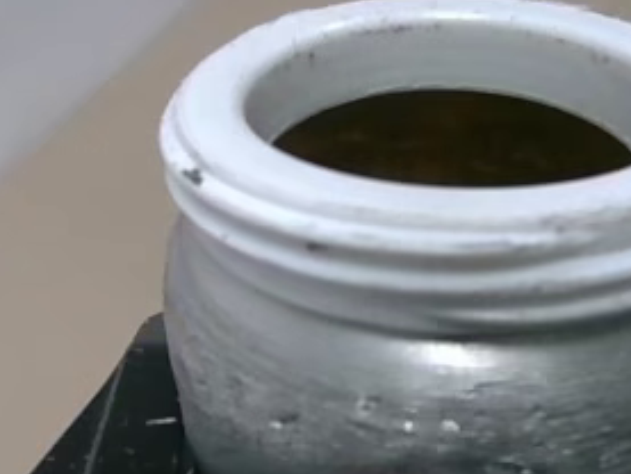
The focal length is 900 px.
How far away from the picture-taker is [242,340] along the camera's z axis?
0.192ft

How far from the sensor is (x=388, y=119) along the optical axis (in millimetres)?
74

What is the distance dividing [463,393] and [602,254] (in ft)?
0.038

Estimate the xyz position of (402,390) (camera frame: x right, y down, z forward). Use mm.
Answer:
(5, 9, 55)

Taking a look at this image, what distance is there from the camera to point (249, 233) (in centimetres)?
5.5

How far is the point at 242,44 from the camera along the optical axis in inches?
2.68

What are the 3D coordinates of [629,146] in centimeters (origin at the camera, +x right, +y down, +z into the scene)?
(2.4, -0.7, 6.7)

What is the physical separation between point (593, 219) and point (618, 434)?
0.014 metres

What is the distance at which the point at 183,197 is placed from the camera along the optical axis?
5.8 cm

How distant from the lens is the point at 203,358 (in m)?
0.062

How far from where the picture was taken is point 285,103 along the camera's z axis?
69 mm

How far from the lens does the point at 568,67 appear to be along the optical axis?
6.8cm

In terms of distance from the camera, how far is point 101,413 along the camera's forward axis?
0.232 feet

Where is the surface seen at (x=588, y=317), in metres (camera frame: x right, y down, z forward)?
(0.016, 0.005, 0.053)
